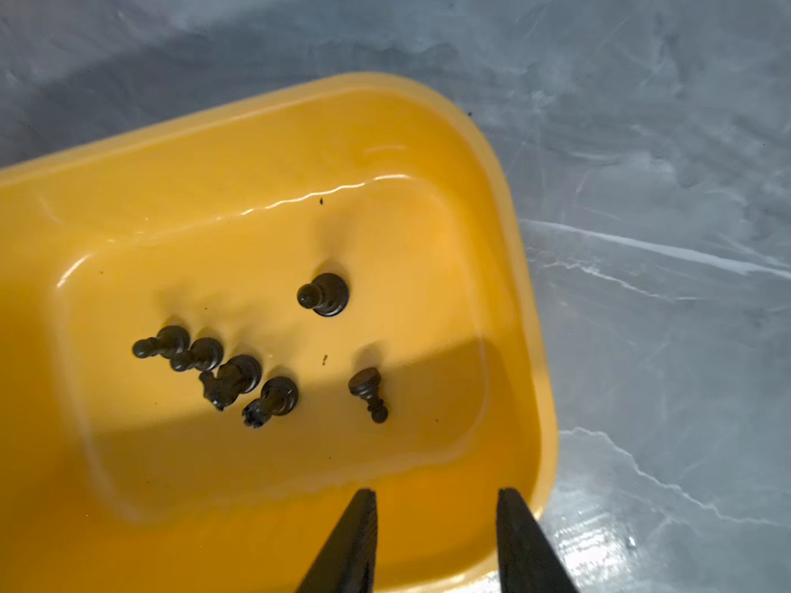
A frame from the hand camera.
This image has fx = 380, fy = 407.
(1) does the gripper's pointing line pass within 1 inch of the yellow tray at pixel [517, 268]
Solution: No
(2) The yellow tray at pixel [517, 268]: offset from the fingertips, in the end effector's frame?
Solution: Right by 2.8 cm; up by 3.9 cm; forward by 5.0 cm
